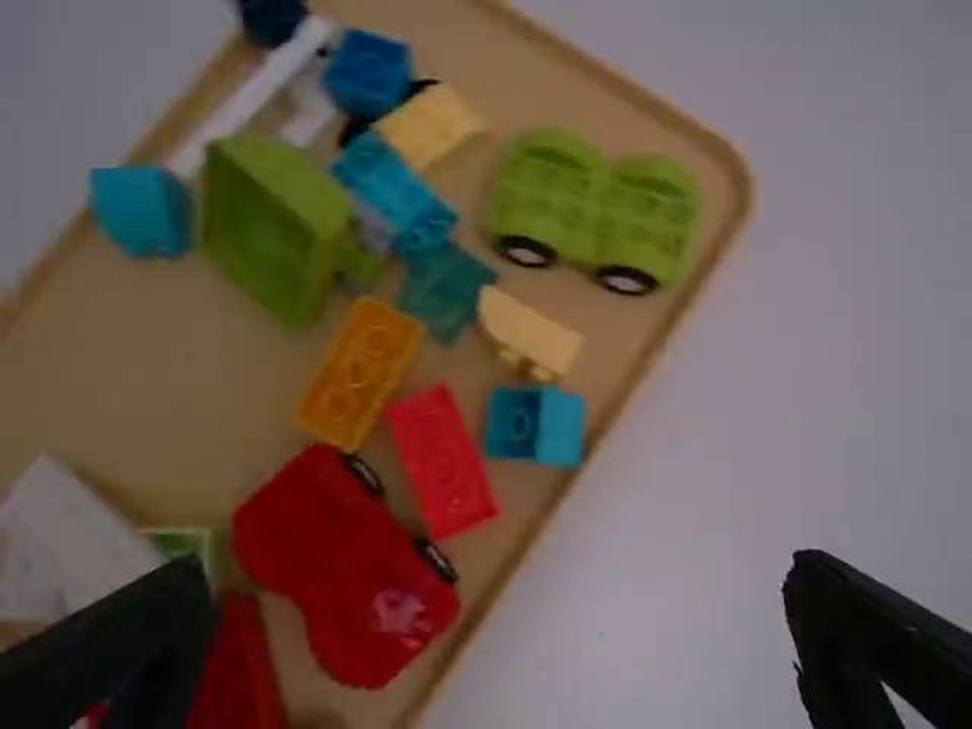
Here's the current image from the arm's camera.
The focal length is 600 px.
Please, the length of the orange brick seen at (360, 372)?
Approx. 6.5 centimeters.

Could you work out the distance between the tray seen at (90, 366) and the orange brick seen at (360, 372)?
Approx. 13.5 centimeters.

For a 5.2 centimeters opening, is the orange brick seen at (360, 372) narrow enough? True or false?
True.

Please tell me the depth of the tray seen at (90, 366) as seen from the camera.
Approx. 28.0 centimeters.

